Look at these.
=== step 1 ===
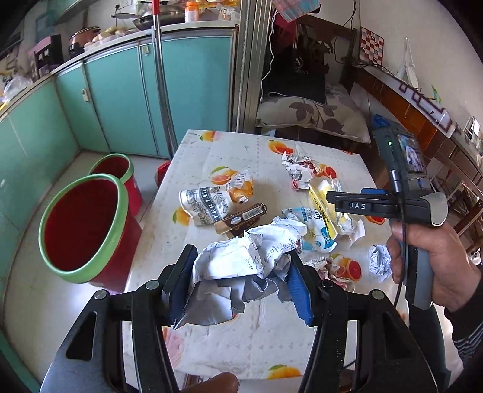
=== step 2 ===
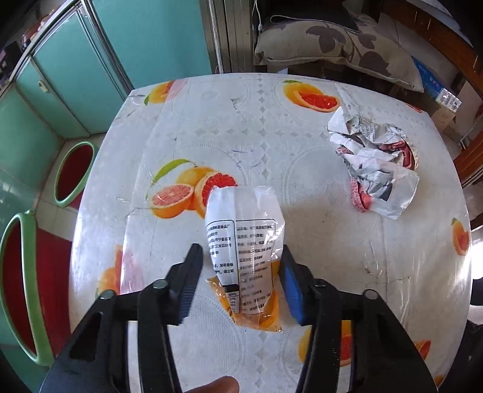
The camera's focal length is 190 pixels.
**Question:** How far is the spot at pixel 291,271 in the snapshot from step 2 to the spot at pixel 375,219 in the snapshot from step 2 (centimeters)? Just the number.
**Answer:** 10

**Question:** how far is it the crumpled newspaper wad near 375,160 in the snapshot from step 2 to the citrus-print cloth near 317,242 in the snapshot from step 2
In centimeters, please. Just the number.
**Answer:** 7

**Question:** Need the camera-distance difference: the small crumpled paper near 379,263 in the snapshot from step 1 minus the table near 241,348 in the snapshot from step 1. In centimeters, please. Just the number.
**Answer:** 5

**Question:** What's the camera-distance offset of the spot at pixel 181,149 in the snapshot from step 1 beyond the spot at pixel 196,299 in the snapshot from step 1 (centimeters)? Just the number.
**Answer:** 35

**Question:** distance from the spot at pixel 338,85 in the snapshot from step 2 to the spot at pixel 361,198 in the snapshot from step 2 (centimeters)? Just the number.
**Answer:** 18

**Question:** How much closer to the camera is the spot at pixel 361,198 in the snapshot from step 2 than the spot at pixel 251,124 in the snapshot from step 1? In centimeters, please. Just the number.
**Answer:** 41

